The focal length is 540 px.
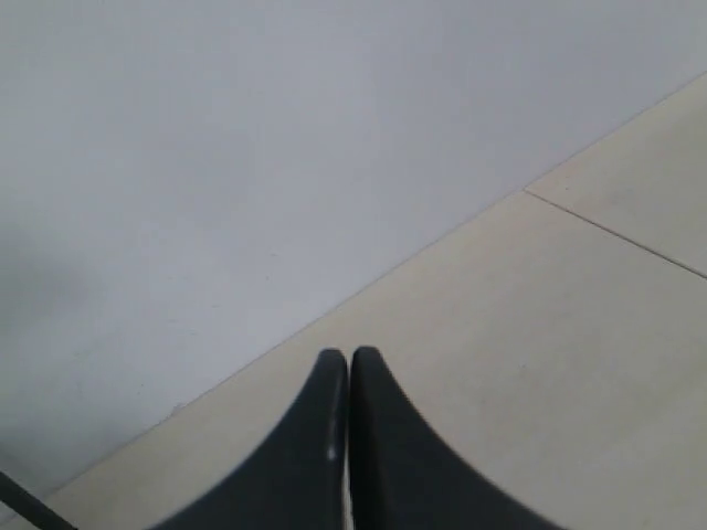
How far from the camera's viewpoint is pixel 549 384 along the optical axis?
0.519 metres

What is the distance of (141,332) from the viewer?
2.371 ft

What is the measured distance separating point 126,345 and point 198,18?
42.1 cm

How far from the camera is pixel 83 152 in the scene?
621 mm

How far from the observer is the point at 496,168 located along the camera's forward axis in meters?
0.781

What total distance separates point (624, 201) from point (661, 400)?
0.996 ft

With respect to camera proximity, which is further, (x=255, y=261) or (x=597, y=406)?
(x=255, y=261)

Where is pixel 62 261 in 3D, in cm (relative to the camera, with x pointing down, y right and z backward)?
(2.2, -34.8, -65.9)

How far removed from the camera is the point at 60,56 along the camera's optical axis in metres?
0.577

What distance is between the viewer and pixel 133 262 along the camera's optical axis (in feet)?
2.244

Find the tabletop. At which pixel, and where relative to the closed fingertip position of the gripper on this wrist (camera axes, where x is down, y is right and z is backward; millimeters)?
[619,234], offset (-41, 312, -519)

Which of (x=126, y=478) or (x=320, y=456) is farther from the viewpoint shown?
(x=126, y=478)

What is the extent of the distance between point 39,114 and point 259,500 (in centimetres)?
64.4

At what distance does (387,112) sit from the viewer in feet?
2.304

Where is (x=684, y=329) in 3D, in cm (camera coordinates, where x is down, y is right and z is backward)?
(7.9, 30.0, -49.7)

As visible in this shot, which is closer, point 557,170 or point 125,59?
point 125,59

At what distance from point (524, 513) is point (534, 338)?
54.3 cm

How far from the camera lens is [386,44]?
0.668 meters
